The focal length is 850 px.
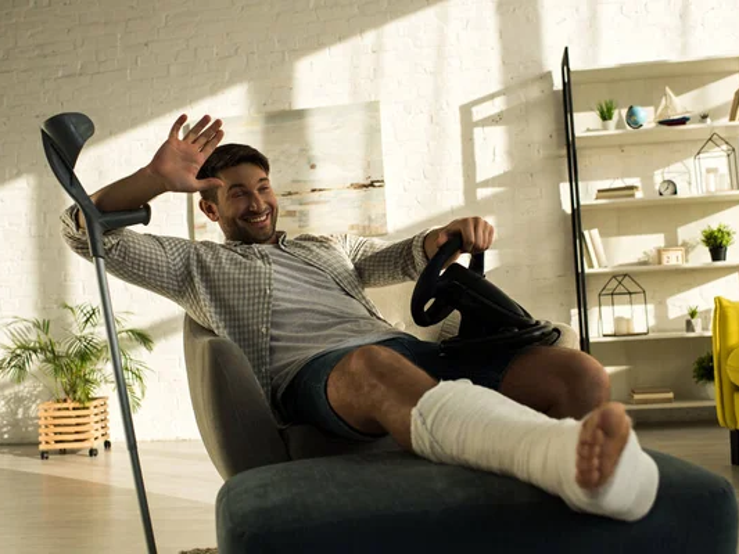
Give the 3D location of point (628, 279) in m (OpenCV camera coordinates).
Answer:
(1.48, 0.01, 4.84)

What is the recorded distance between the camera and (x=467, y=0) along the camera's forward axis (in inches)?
198

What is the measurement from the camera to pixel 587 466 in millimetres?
1027

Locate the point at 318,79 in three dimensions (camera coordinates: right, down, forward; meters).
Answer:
(-0.31, -1.20, 5.16)

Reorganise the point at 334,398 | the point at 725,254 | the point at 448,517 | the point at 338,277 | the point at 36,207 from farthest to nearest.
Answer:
the point at 36,207 > the point at 725,254 > the point at 338,277 > the point at 334,398 > the point at 448,517

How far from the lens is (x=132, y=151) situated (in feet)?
17.5

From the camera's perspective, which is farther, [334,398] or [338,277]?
[338,277]

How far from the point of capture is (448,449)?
1.26m

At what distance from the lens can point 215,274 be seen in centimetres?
201

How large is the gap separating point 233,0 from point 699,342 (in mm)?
3444

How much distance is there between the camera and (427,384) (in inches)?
54.7

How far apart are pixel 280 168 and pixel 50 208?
60.6 inches

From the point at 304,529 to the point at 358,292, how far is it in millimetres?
1123

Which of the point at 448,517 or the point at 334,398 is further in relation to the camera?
the point at 334,398

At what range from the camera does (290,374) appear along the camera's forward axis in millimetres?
1843

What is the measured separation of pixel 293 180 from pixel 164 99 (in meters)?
1.01

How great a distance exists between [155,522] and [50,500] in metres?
0.74

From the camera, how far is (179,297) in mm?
2023

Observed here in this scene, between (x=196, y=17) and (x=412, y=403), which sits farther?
(x=196, y=17)

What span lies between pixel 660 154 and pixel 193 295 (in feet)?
11.7

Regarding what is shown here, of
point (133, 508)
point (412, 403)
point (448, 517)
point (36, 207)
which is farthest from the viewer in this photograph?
point (36, 207)

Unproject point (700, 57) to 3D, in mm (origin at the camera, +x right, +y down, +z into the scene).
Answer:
(1778, -1179, 4542)

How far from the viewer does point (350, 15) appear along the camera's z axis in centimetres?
513
